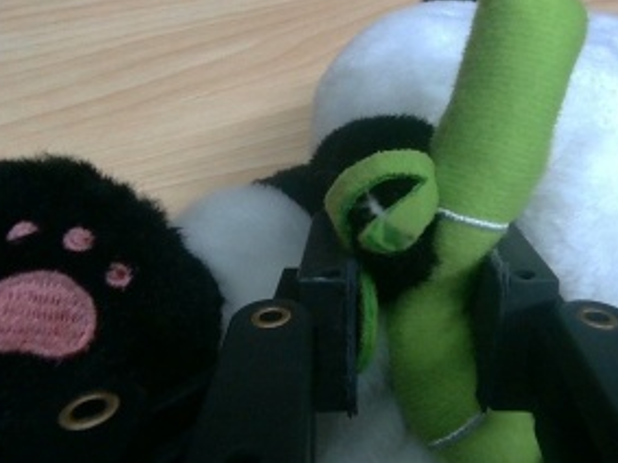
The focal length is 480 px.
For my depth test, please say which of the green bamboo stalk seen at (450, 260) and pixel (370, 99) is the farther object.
pixel (370, 99)
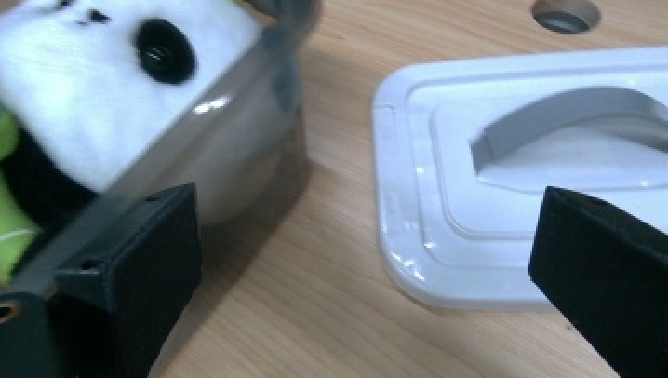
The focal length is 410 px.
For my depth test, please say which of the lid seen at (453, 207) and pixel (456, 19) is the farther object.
pixel (456, 19)
